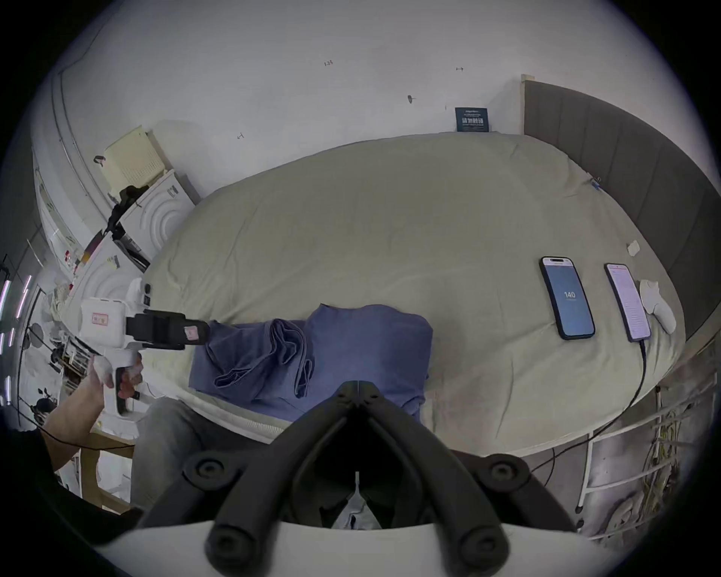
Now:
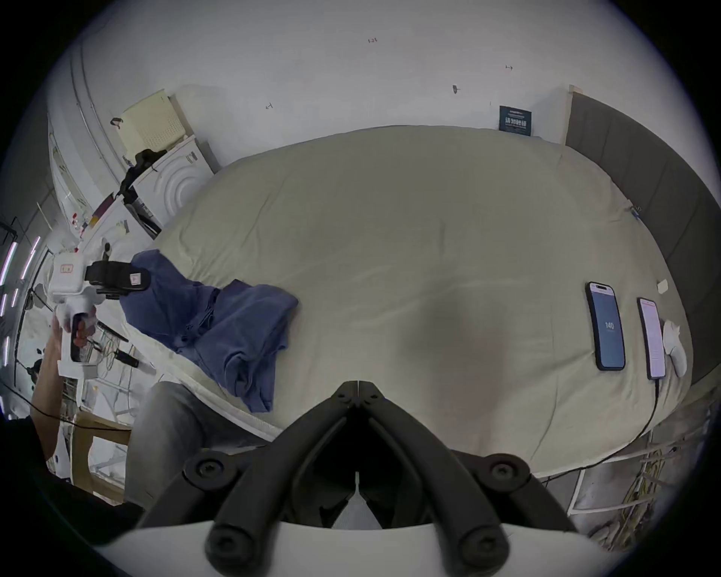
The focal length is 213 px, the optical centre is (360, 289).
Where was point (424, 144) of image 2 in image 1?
[382, 156]
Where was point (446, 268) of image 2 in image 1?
[393, 267]
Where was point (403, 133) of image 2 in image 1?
[364, 149]
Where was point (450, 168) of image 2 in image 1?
[403, 176]
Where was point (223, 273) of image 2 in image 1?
[208, 296]
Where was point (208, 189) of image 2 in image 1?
[190, 220]
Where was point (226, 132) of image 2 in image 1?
[203, 164]
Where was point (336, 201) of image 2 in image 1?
[301, 221]
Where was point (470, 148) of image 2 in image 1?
[425, 154]
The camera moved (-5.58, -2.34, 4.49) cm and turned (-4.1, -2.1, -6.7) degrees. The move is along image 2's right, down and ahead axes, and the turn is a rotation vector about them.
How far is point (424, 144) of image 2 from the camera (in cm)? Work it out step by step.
Match in image 1: (382, 156)
Lens distortion: too large to triangulate
Depth ≈ 60.6 cm
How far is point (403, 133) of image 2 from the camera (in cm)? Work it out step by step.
Match in image 1: (364, 149)
Lens distortion: too large to triangulate
Depth ≈ 71.0 cm
